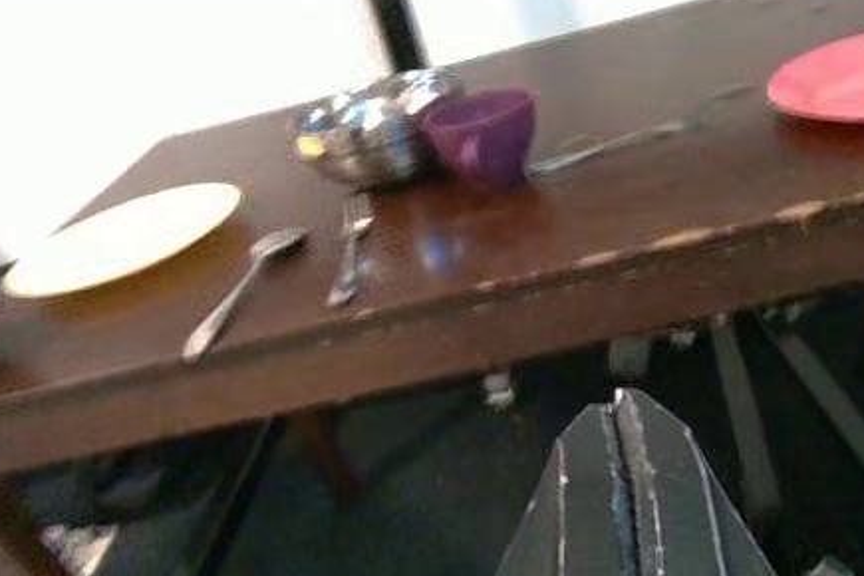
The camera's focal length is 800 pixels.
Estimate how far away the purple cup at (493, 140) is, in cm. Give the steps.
Physical size ~ 8.3 cm
Edge pixels: (434, 150), (534, 134)
Apparent size = sqrt((534 - 434)**2 + (150 - 134)**2) = 101 px
Distance from the camera = focal length * physical size / apparent size = 800 * 8.3 / 101 = 65.7 cm
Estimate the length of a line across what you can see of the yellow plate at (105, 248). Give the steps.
Physical size ~ 21.3 cm
Edge pixels: (2, 289), (241, 194)
Apparent size = sqrt((241 - 2)**2 + (289 - 194)**2) = 257 px
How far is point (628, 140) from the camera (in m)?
0.655
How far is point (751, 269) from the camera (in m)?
0.496
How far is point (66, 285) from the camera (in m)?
0.667
